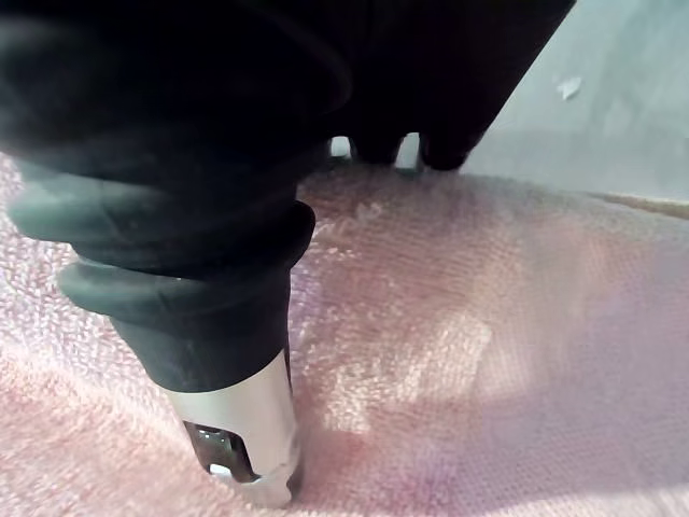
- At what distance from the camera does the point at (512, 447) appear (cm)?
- roughly 11.0 centimeters
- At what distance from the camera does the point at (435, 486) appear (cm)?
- roughly 10.3 centimeters
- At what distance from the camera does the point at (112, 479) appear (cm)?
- roughly 9.6 centimeters
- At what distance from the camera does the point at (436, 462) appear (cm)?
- roughly 10.4 centimeters
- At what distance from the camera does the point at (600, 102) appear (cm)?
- roughly 13.9 centimeters
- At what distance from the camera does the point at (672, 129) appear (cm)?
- roughly 13.5 centimeters
